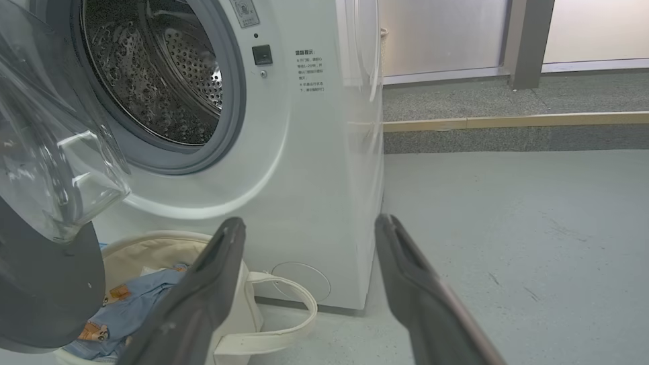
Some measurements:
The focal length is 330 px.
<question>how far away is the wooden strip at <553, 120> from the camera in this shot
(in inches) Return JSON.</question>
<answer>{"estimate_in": 37.5}</answer>
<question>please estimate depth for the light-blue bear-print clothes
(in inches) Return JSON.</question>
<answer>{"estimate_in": 17.2}</answer>
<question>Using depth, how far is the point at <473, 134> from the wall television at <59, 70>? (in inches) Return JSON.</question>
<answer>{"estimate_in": null}</answer>
